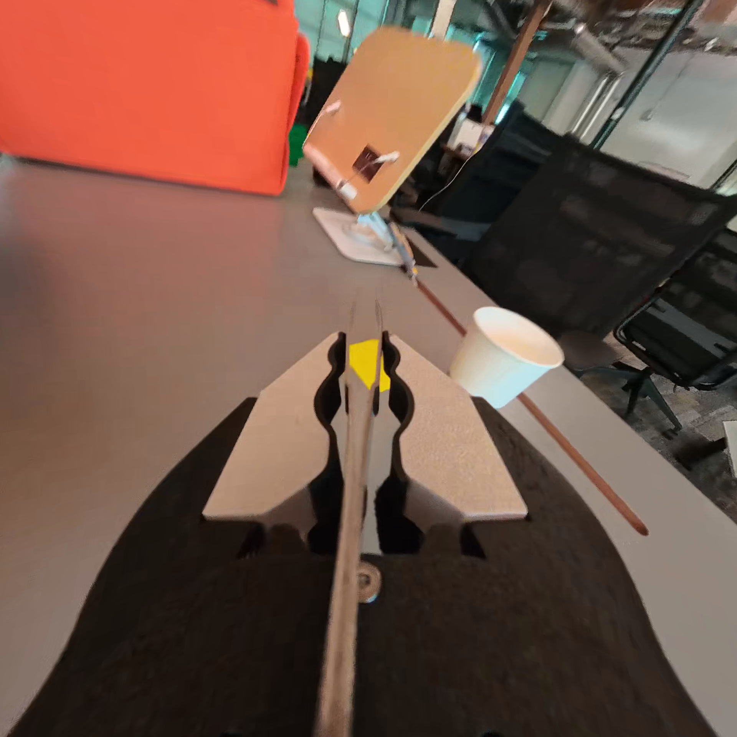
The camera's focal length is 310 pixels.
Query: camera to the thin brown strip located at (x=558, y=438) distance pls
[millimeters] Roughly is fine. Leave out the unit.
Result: 382
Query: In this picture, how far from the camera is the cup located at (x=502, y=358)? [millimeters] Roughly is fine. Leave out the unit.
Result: 271
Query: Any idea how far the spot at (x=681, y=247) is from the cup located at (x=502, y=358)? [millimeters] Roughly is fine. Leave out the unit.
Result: 732
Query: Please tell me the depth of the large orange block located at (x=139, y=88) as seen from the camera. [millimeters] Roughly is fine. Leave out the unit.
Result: 442
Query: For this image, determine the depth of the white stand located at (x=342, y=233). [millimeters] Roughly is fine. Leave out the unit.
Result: 633
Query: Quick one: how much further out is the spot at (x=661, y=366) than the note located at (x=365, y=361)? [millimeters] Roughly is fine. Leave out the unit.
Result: 1306
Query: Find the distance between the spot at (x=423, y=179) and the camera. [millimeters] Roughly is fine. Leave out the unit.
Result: 3029
